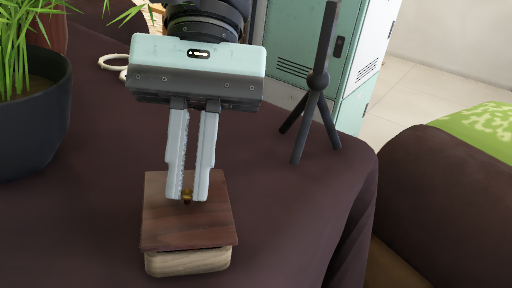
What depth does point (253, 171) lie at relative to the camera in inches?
17.28

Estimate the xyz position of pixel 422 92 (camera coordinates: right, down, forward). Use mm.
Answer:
(1145, -354, 2566)

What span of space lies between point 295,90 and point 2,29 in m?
0.866

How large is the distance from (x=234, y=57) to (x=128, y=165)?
193 mm

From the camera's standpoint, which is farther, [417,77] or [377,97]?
[417,77]

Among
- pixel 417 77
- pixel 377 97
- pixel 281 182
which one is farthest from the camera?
pixel 417 77

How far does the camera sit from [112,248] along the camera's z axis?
0.321 meters

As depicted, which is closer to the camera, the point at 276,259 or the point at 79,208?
the point at 276,259

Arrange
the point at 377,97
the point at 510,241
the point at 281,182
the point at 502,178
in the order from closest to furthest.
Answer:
the point at 281,182 → the point at 510,241 → the point at 502,178 → the point at 377,97

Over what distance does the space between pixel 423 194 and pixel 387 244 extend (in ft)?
0.454

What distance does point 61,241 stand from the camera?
1.053 ft

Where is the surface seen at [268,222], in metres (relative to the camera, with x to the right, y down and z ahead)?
(0.012, 0.077, 0.366)

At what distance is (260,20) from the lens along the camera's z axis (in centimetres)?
109.8

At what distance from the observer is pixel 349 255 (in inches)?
21.82

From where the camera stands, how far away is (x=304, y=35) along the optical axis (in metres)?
1.039

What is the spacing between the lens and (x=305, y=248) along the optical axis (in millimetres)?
352

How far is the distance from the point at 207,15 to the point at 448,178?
1.670 ft

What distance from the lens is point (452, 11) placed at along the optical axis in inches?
110.79

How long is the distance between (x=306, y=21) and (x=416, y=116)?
1469mm

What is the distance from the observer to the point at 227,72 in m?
0.307

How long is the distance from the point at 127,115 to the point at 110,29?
79.6 centimetres

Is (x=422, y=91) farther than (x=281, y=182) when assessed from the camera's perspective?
Yes

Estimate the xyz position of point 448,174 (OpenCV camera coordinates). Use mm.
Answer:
(324, 51, 627)
